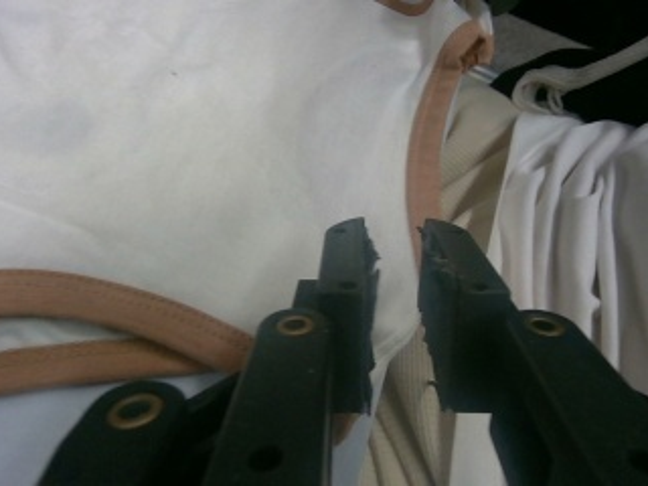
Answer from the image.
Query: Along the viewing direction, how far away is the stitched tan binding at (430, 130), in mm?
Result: Roughly 175 mm.
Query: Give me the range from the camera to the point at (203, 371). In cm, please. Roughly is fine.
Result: The point at (203, 371) sits about 12 cm away.
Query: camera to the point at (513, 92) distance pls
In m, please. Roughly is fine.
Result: Looks like 0.31 m.
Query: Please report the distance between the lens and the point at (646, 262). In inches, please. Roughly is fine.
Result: 7 in, roughly.
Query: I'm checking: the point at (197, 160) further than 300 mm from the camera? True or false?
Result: false
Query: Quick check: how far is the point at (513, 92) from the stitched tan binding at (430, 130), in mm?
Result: My estimate is 181 mm.
